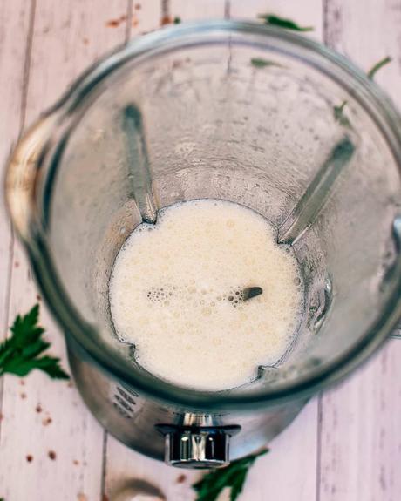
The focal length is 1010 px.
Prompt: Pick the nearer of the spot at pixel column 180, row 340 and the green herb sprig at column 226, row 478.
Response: The spot at pixel column 180, row 340.

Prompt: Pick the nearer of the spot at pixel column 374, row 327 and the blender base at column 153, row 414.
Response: The spot at pixel column 374, row 327.

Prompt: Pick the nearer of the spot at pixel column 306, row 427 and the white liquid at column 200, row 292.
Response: The white liquid at column 200, row 292.

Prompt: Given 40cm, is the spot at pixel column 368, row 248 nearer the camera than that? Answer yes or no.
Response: No.

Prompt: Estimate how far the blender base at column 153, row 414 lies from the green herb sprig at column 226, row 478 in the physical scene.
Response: Roughly 8.4cm.

